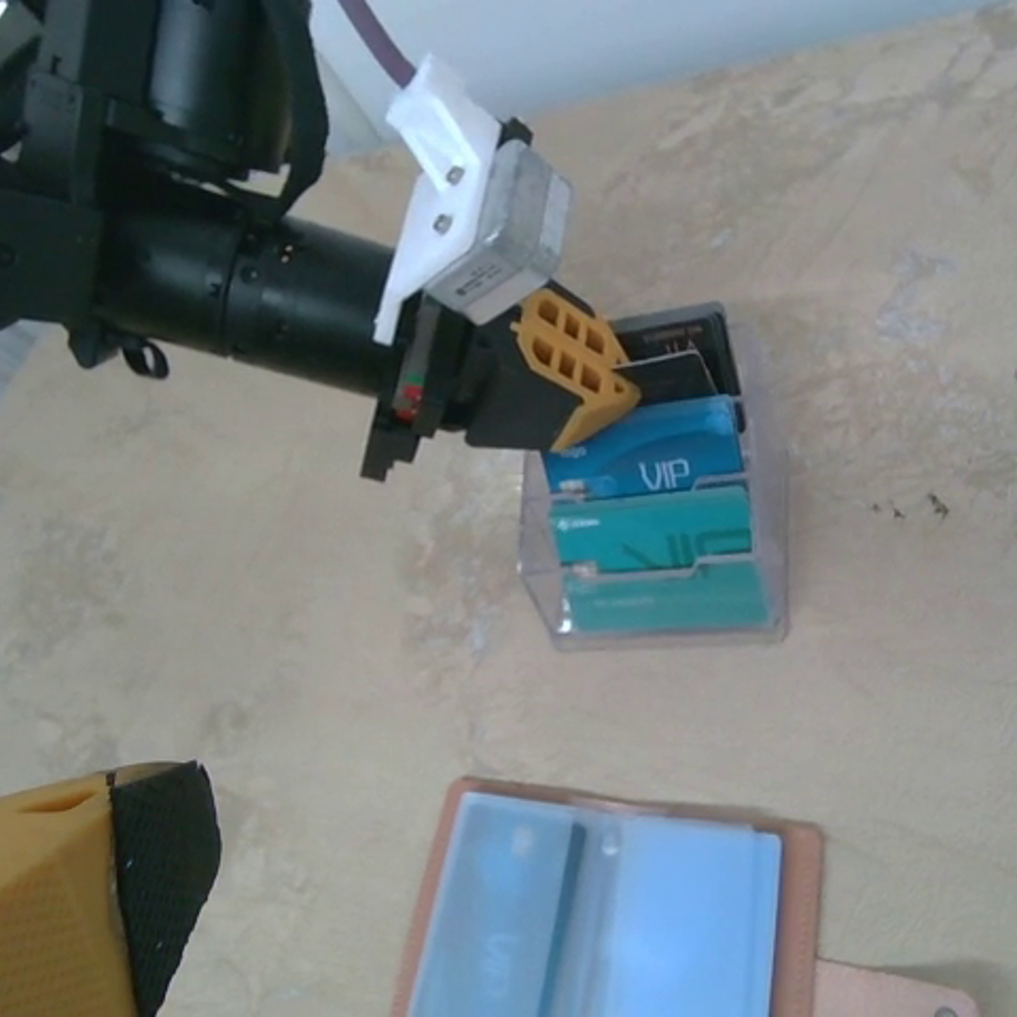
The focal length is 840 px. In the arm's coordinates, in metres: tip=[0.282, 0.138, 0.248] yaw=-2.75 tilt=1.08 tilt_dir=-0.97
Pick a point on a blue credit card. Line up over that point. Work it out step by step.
Blue credit card: at (664, 445)
Going straight down, the gripper lands at: (874, 957)
Error right in the image ≈ -0.049 m
Error up in the image ≈ 0.181 m
Image right, in the arm's axes = (cos(yaw), sin(yaw)) = (cos(-2.75), sin(-2.75)) = (-0.924, -0.382)
Image up, in the arm's axes = (-sin(yaw), cos(yaw)) = (0.382, -0.924)
Move = error right × image right + error up × image up = -0.049 × (-0.924, -0.382) + 0.181 × (0.382, -0.924) = (0.114, -0.149) m
New position = tip + move = (0.282, 0.138) + (0.114, -0.149) = (0.396, -0.011) m
Length of the move = √(0.114² + (-0.149)²) = 0.188 m
Lined up already (within 0.02 m)? 0.188 ≥ 0.02, so no
